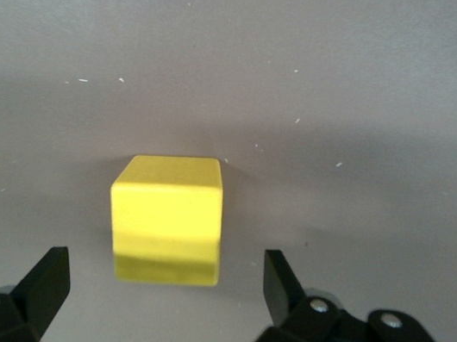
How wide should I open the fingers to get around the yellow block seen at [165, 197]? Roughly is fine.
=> Close to 5 cm.
